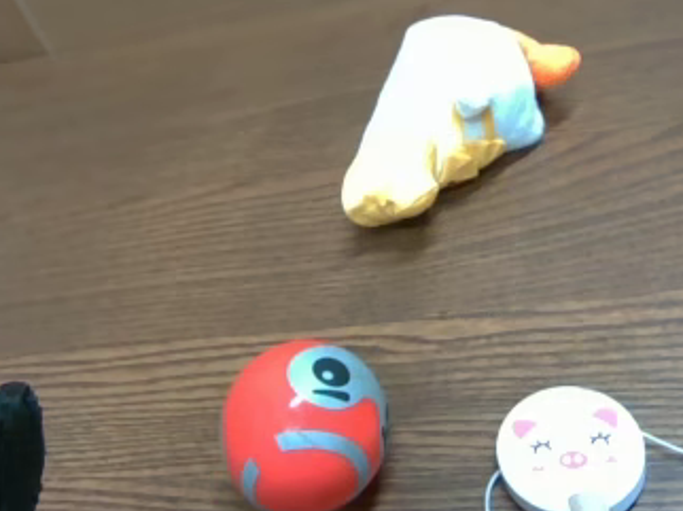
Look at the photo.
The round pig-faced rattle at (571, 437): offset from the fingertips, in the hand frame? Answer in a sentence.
In the tool frame, the round pig-faced rattle at (571, 437) is offset from the fingertips by 7 centimetres right, 12 centimetres down and 10 centimetres forward.
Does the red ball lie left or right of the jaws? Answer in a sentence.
In this image, the red ball sits on the gripper's left.
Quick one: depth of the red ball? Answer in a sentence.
In this image, the depth of the red ball is roughly 22 centimetres.
